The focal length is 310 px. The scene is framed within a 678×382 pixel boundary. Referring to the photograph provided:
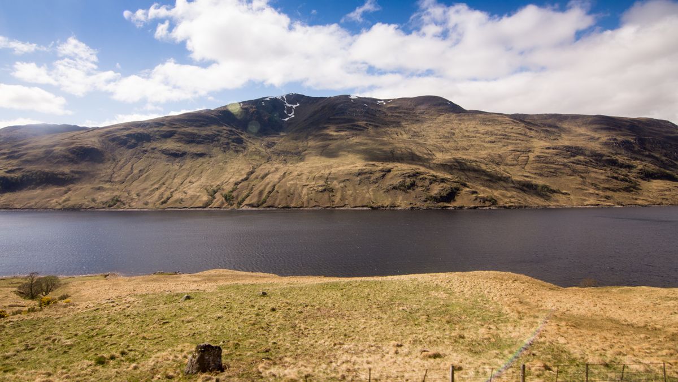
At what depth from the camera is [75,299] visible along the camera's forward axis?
41.2 m

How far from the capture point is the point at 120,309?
109 ft

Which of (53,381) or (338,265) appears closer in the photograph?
(53,381)

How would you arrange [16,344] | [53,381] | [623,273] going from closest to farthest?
[53,381] < [16,344] < [623,273]

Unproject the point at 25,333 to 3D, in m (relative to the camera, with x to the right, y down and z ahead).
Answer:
(-26.07, 11.78, 26.16)

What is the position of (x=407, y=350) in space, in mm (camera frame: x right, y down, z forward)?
(5255, 12155, 24109)

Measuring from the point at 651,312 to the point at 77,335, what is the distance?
5496 cm

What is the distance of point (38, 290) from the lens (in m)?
46.8

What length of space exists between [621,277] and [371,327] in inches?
2545

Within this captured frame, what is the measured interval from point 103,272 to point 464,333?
84772mm

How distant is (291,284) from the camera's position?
49938mm

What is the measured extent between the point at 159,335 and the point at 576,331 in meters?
35.1

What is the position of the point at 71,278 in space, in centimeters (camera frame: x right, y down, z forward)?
(-5708, 1868, 6719)

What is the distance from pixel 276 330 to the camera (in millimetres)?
27828

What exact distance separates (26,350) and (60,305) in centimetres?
1393

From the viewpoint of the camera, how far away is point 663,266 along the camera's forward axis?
7094cm

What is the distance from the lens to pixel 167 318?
1201 inches

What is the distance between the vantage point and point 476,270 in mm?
72250

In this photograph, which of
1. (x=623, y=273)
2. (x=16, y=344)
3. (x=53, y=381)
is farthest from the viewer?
(x=623, y=273)

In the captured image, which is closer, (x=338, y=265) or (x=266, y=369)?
(x=266, y=369)

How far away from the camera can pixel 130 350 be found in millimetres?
23109

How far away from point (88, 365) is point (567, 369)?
31.6m
